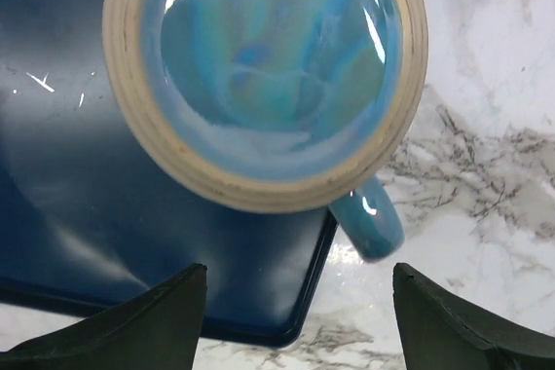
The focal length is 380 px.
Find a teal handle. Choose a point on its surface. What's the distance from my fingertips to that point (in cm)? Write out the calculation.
Where the fingertips would meet: pixel (298, 272), depth: about 14.9 cm
Teal handle: pixel (366, 214), depth: about 12.8 cm
Ahead = object depth - fingertip depth = 12.8 - 14.9 = -2.1 cm
Right of the fingertips: about 2.4 cm
Down from the fingertips: about -2.2 cm
Total distance = sqrt(ahead^2 + right^2 + down^2) = sqrt((-2.1)^2 + 2.4^2 + (-2.2)^2) = 3.9 cm
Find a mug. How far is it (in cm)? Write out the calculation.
Pixel: (271, 97)
Edge pixels: (129, 124), (409, 124)
Apparent size = 409 - 129 = 280 px
Real size: about 7.4 cm
Depth = focal length * real size / apparent size = 380 * 7.4 / 280 = 10.0 cm
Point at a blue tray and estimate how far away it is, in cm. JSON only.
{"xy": [98, 225], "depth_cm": 20.7}
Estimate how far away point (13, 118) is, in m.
0.19
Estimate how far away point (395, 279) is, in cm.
14.3
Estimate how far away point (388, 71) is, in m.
0.10
